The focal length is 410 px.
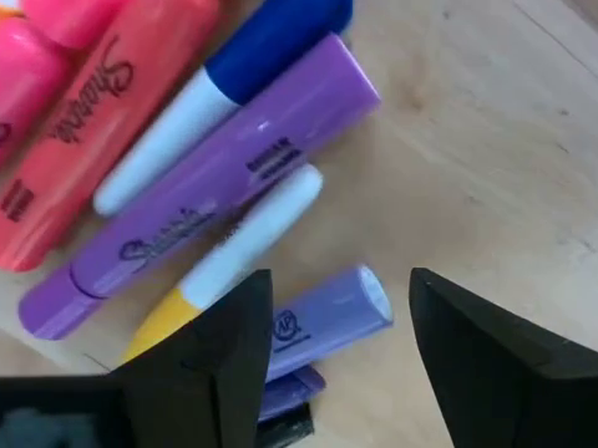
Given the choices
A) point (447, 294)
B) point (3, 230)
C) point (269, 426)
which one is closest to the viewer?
point (447, 294)

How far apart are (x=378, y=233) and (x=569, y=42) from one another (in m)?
0.062

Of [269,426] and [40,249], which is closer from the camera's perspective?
[40,249]

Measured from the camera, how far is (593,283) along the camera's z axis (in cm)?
10.7

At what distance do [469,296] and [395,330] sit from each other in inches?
1.53

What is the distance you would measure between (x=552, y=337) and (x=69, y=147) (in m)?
0.110

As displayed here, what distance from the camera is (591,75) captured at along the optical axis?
0.089 m

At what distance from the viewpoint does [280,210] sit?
0.336ft

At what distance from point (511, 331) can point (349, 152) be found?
0.184ft

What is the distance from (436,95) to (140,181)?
2.98 inches

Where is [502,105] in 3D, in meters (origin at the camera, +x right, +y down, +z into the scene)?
(0.048, -0.028, 0.094)

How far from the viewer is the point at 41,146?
100 millimetres

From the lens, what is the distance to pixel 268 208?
4.04 inches

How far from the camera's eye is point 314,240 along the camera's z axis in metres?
0.114

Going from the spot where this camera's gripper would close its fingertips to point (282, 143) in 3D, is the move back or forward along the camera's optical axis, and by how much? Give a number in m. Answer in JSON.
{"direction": "back", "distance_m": 0.020}

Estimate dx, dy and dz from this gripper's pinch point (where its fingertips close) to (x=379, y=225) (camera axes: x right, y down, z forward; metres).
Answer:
(0.008, -0.018, 0.001)

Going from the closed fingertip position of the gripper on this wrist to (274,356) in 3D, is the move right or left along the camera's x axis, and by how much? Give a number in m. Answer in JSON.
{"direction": "left", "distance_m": 0.021}

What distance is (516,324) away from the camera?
0.238 ft

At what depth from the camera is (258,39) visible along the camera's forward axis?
8.7 centimetres

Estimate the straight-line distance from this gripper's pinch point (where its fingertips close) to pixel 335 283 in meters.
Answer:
0.005

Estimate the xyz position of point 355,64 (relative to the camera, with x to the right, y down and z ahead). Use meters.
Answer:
(0.011, -0.032, 0.081)

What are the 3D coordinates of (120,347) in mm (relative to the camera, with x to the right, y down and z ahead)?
(-61, 43, 141)

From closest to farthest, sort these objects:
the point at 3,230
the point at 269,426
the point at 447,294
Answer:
1. the point at 447,294
2. the point at 3,230
3. the point at 269,426

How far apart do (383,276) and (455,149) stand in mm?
40

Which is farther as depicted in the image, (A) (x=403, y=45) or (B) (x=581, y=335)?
(B) (x=581, y=335)

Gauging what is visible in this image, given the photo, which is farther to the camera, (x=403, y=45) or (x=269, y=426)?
(x=269, y=426)

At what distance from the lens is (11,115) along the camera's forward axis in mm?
102
